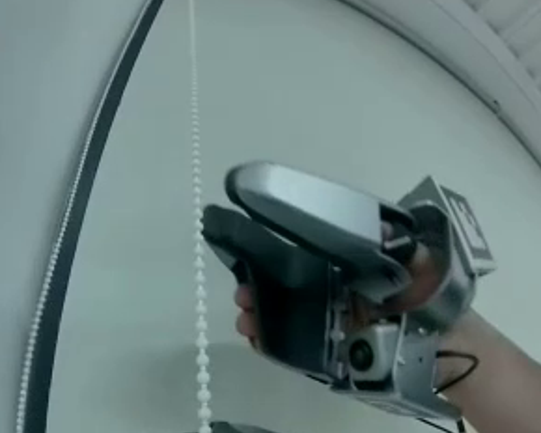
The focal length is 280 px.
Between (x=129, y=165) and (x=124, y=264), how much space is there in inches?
4.71

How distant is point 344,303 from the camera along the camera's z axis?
0.176 metres

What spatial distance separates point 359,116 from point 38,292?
575 millimetres

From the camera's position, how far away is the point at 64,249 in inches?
8.67

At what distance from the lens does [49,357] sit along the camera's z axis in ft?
0.549

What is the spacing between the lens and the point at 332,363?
15.8 cm

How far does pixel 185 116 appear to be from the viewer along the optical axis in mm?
364

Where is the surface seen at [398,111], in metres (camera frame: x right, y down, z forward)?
(0.293, -0.246, 0.657)

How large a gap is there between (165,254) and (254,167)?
0.157 m

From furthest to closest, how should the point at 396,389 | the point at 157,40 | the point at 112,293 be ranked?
the point at 157,40 > the point at 112,293 > the point at 396,389

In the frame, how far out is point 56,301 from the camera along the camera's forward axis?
0.193 meters

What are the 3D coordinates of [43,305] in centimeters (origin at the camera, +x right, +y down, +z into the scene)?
(-19.9, 6.9, 18.7)

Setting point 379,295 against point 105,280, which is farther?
point 105,280

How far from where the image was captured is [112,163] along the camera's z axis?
286 mm

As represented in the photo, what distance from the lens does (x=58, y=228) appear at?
0.229 m

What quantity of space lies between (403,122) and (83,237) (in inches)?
26.14

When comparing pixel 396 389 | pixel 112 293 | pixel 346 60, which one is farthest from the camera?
pixel 346 60

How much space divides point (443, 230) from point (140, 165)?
28.6 cm

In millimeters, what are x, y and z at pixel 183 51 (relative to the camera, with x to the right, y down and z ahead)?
(-128, -280, 443)

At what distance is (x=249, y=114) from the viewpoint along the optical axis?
41.5cm

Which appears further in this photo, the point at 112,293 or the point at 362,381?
the point at 112,293

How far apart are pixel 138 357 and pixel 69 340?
64 millimetres

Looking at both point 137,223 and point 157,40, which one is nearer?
point 137,223
